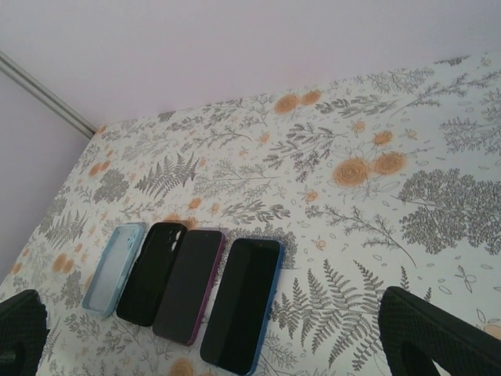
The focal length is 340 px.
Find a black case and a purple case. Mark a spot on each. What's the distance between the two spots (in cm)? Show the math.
Black case: pixel (155, 270), depth ≈ 48.8 cm
Purple case: pixel (189, 283), depth ≈ 43.3 cm
Gap in the image plane ≈ 5.3 cm
Depth gap = 48.8 - 43.3 = 5.5 cm
Distance = sqrt(gap in the image plane^2 + depth gap^2) = sqrt(5.3^2 + 5.5^2) = 7.6 cm
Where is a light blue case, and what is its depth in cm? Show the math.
Location: (113, 269)
Edge pixels: (95, 313), (133, 223)
Span in the image = sqrt((133 - 95)^2 + (313 - 223)^2) = 98 px
Real span ≈ 15.5 cm
Distance = focal length * real span / span in the image = 340 * 15.5 / 98 = 53.8 cm
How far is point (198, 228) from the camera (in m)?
0.49
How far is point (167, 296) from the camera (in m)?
0.45
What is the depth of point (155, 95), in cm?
70.8
